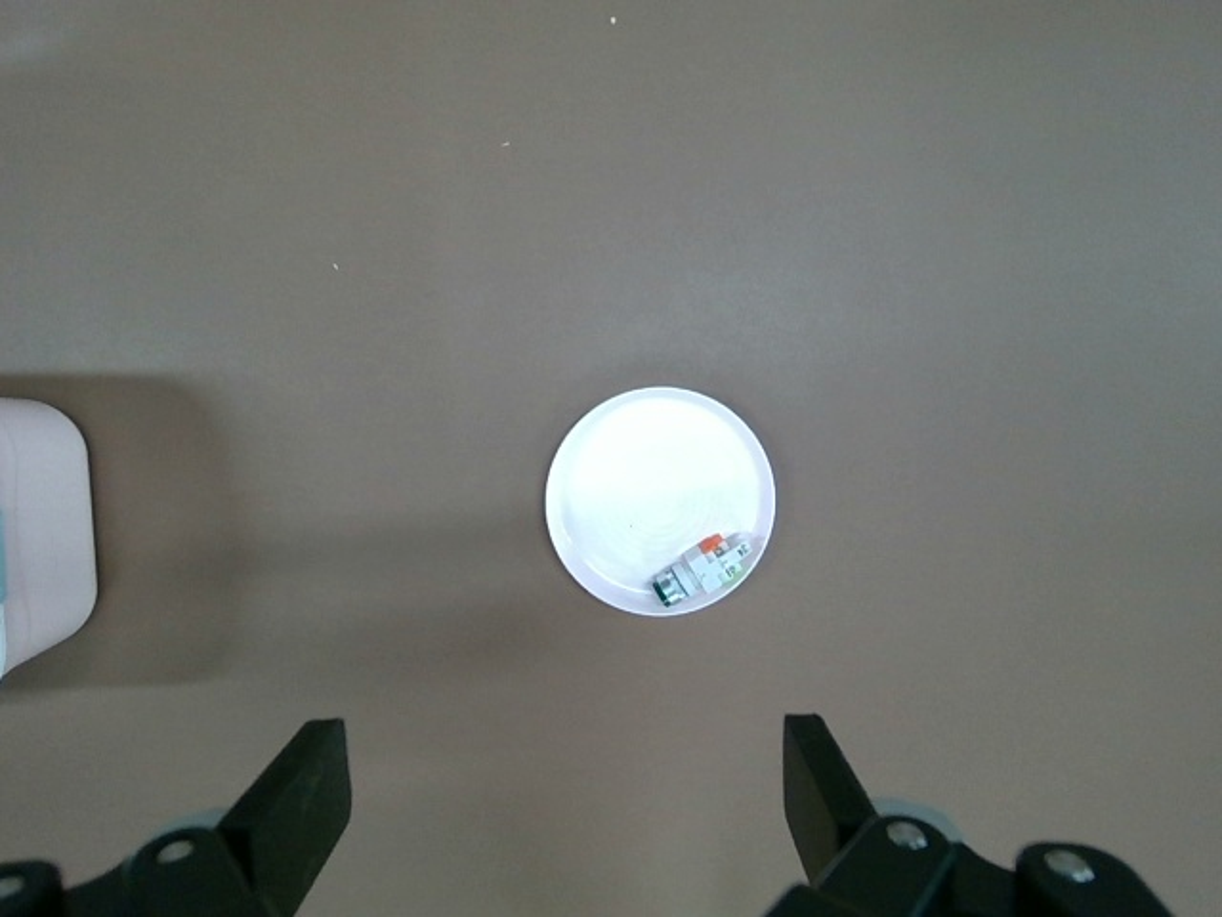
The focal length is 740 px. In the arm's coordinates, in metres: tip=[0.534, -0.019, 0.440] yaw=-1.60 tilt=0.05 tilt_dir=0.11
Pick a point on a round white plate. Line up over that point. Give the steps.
Round white plate: pixel (629, 476)
Going straight down, the gripper lands at: (601, 498)
Gap right in the image ≈ 0.023 m
Gap up in the image ≈ 0.018 m
Image right, in the arm's axes = (cos(yaw), sin(yaw)) = (cos(-1.60), sin(-1.60)) = (-0.029, -1.000)
Image up, in the arm's axes = (-sin(yaw), cos(yaw)) = (1.000, -0.029)
Move = gap right × image right + gap up × image up = 0.023 × (-0.029, -1.000) + 0.018 × (1.000, -0.029) = (0.017, -0.024) m
Target = tip + move = (0.534, -0.019) + (0.017, -0.024) = (0.551, -0.043) m
Distance to move = √(0.017² + (-0.024)²) = 0.029 m
Lined up before moving (within 0.02 m)? 0.029 ≥ 0.02, so no
